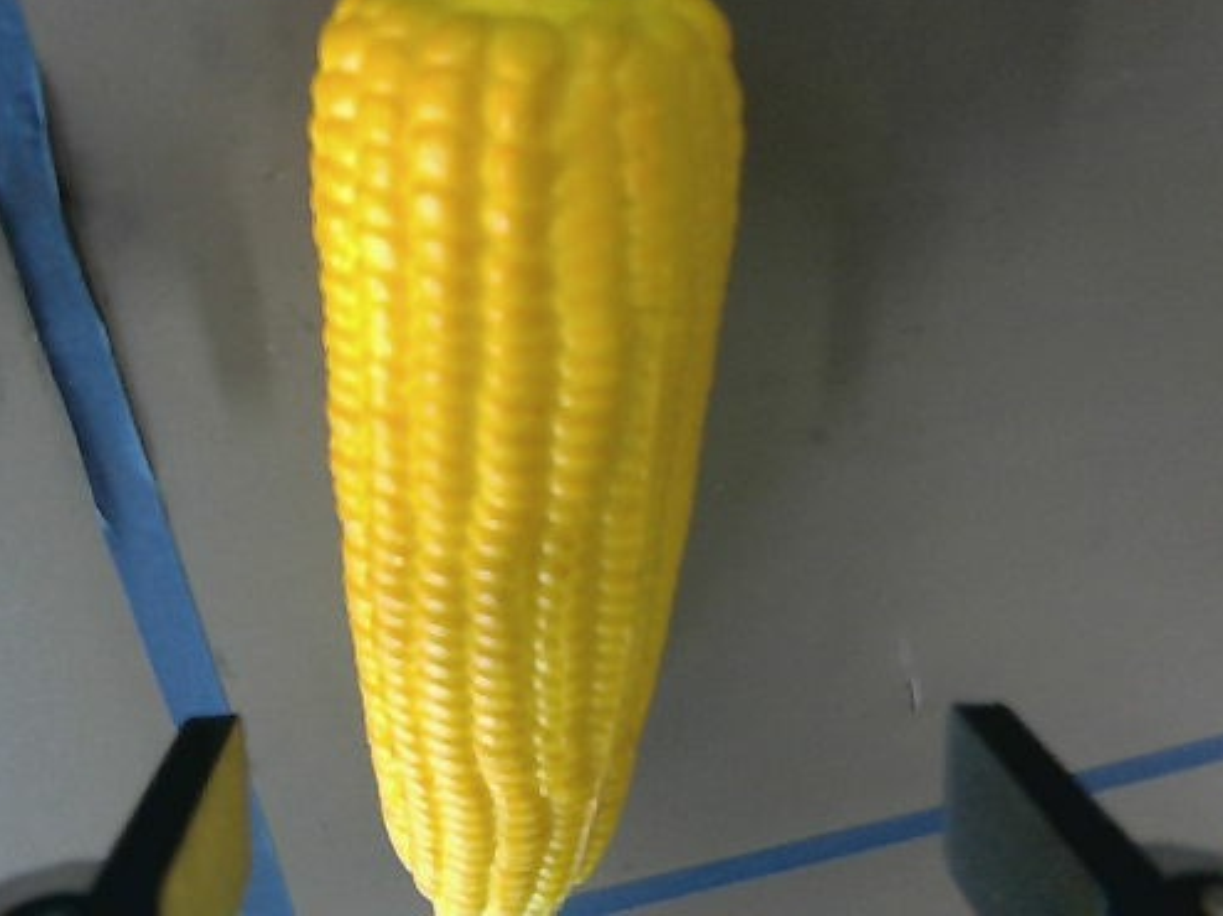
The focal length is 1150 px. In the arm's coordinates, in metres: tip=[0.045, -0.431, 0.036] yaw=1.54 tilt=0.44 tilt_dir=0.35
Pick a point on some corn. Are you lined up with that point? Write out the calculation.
Corn: at (526, 129)
Spot straight below the gripper: (585, 737)
Offset right in the image ≈ -0.009 m
Offset up in the image ≈ 0.089 m
Image right, in the arm's axes = (cos(yaw), sin(yaw)) = (cos(1.54), sin(1.54)) = (0.031, 1.000)
Image up, in the arm's axes = (-sin(yaw), cos(yaw)) = (-1.000, 0.031)
Move = offset right * image right + offset up * image up = -0.009 * (0.031, 1.000) + 0.089 * (-1.000, 0.031) = (-0.089, -0.006) m
Target = tip + move = (0.045, -0.431) + (-0.089, -0.006) = (-0.044, -0.437) m
Length of the move = sqrt((-0.089)^2 + (-0.006)^2) = 0.089 m
Lined up (within 0.02 m)? 0.089 >= 0.02, so no
